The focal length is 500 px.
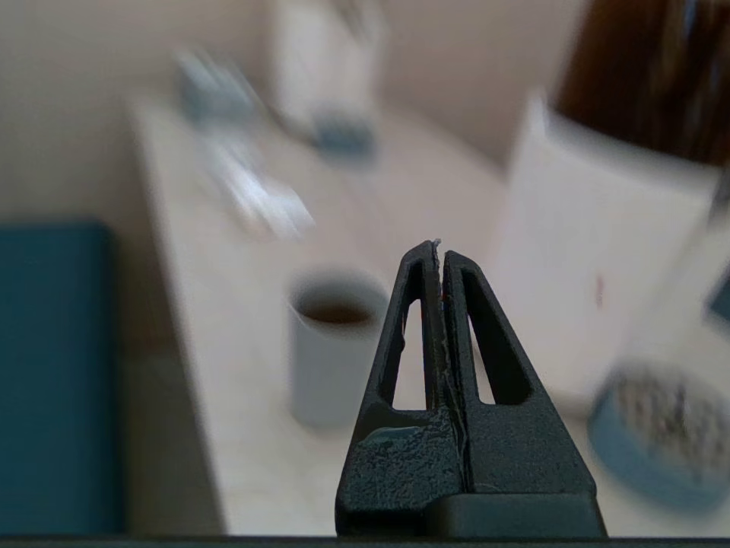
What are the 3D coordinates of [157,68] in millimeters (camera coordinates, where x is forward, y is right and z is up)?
(1027, -420, 418)

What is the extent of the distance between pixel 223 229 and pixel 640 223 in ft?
1.81

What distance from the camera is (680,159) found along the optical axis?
1.223 feet

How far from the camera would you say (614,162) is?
0.38 metres

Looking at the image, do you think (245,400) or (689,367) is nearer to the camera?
(245,400)

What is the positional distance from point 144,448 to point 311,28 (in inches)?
38.07

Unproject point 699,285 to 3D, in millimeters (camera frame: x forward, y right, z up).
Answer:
(411, 290, -10)

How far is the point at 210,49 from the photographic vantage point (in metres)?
1.04

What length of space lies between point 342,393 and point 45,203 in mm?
992

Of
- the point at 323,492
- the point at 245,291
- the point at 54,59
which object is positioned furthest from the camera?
the point at 54,59

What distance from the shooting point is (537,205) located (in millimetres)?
434

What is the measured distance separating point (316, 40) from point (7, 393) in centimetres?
80.2

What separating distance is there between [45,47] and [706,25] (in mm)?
1058

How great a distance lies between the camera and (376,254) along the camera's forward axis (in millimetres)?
726

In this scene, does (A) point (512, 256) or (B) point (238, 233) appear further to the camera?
(B) point (238, 233)

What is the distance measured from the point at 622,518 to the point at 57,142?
45.68 inches

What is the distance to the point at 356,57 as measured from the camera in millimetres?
982

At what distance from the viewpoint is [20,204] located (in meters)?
1.08

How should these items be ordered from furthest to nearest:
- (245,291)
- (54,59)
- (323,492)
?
(54,59), (245,291), (323,492)

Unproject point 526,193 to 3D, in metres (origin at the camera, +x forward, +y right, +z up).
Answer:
(0.444, 0.147, 0.073)

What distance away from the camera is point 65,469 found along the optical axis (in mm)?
649

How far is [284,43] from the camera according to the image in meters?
1.06

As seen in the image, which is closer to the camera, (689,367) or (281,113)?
(689,367)
